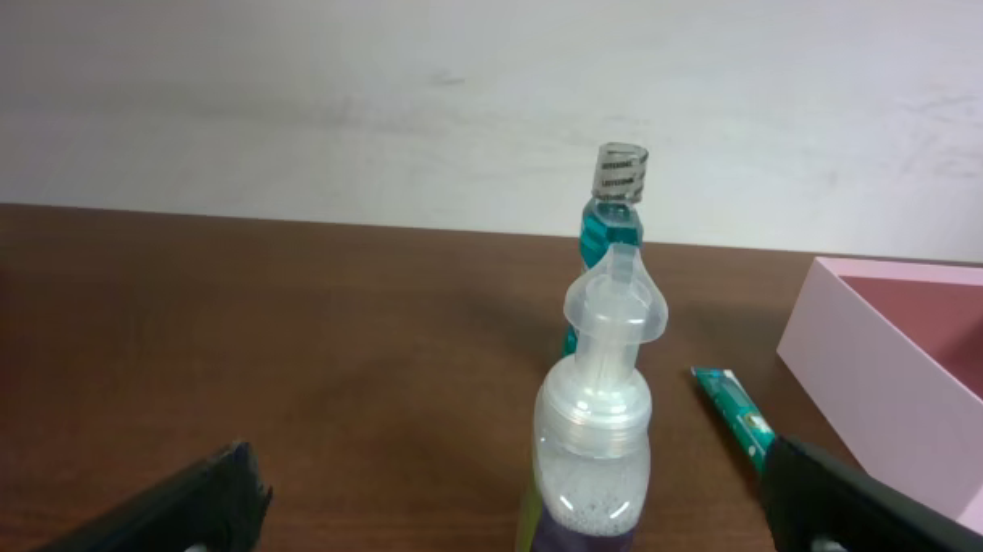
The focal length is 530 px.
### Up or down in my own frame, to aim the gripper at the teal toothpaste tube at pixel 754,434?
down

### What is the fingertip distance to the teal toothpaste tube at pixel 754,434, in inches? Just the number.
11.8

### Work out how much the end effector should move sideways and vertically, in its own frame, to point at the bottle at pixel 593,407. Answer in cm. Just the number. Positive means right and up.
(2.7, -5.1)

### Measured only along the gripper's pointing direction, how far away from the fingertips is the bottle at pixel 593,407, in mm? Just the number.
78

